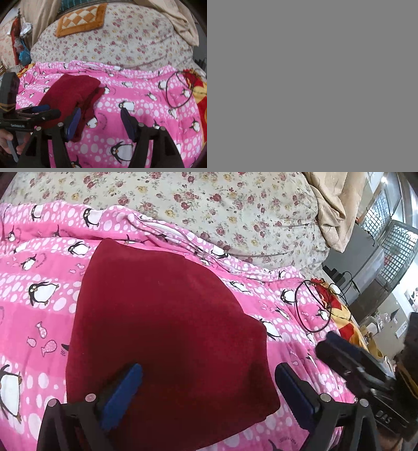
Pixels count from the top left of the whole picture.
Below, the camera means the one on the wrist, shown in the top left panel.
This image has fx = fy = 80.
In camera coordinates, the spot at pixel (136, 112) has a depth of 20.2 centimetres.
In camera coordinates, the spot at pixel (109, 135) has a depth of 16.1 centimetres.
In camera coordinates, the blanket at (142, 103) has a depth of 22.4 centimetres.
In camera coordinates, the spot at pixel (71, 126) has a depth of 7.1 centimetres.
In camera coordinates, the spot at pixel (150, 103) has a depth of 21.7 centimetres.
In camera coordinates, the spot at pixel (107, 78) has a depth of 38.0 centimetres.
From the camera's viewpoint, the closer of the spot at pixel (69, 133) and the spot at pixel (64, 28) is the spot at pixel (69, 133).
The real-world distance between the blanket at (142, 103) and the spot at pixel (109, 135) is approximately 14.4 centimetres.
